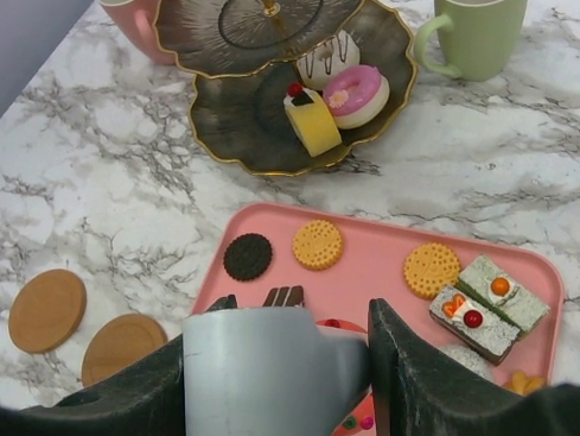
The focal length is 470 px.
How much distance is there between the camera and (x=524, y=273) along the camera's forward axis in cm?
36.6

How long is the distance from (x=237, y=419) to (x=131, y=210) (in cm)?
48.5

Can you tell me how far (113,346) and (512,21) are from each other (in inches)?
18.55

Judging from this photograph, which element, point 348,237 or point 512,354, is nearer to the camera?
point 512,354

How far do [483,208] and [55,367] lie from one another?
1.449ft

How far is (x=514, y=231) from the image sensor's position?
389mm

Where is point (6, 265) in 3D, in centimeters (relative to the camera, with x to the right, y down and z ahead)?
(-32.6, 5.5, 55.5)

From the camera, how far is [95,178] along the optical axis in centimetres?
57.6

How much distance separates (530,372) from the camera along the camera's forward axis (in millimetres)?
330

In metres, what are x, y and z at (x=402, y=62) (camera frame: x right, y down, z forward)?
(0.114, -0.157, 0.472)

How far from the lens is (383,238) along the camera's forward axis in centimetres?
42.0

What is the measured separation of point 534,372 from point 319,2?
13.51 inches

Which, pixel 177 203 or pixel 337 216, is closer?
pixel 337 216

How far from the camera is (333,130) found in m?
0.450

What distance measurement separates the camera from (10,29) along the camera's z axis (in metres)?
0.710

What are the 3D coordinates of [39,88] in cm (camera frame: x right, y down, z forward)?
(-35.3, -18.2, 69.5)

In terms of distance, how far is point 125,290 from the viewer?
0.487 m

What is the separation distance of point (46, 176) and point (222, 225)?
0.876 ft

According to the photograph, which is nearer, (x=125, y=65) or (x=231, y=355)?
(x=231, y=355)

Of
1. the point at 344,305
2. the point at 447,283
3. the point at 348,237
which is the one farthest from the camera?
the point at 348,237

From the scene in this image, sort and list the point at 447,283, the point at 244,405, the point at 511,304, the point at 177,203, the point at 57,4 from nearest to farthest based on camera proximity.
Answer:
the point at 244,405 → the point at 511,304 → the point at 447,283 → the point at 177,203 → the point at 57,4

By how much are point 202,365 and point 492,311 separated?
0.305 meters

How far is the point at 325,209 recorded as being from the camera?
0.458 m
